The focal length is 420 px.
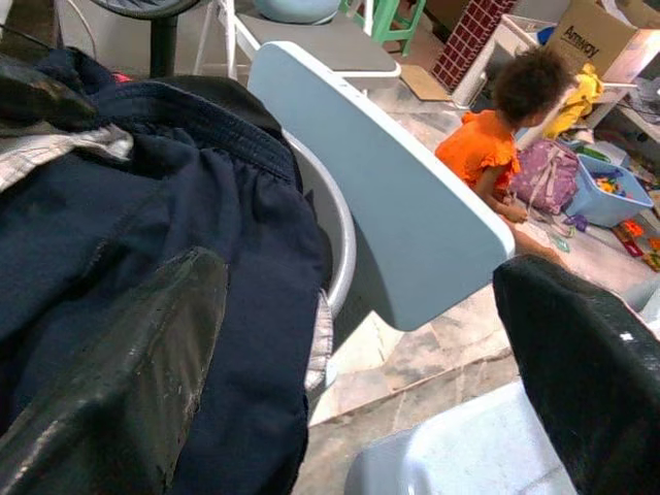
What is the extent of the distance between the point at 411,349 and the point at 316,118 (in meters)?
0.741

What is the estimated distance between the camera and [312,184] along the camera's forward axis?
43.8 centimetres

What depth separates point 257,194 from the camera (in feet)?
1.164

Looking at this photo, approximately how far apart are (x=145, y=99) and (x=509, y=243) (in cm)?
33.7

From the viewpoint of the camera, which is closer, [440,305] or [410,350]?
[440,305]

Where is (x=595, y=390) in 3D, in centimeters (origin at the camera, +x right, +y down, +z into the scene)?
(4.4, 2.4, 6.9)

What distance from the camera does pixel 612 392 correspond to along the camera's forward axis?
0.065 metres

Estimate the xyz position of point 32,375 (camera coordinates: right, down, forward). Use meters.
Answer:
(-0.144, 0.064, 0.204)

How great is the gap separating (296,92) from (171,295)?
1.473ft

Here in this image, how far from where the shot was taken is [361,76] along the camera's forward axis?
99.7 cm

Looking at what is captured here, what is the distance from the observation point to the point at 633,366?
0.061 metres

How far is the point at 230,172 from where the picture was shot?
350 millimetres

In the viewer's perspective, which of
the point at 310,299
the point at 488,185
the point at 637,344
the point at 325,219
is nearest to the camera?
the point at 637,344

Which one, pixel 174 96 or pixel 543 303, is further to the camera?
pixel 174 96

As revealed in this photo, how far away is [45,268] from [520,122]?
1.268m

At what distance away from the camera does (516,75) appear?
3.863 ft

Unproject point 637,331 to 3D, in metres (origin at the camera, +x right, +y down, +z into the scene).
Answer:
(0.048, 0.014, 0.065)

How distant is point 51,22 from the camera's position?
714 millimetres

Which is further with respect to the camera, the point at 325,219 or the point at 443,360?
the point at 443,360

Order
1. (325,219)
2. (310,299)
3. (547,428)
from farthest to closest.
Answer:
(325,219)
(310,299)
(547,428)

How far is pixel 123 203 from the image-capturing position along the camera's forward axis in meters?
0.267

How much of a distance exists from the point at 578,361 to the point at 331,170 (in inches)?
16.77
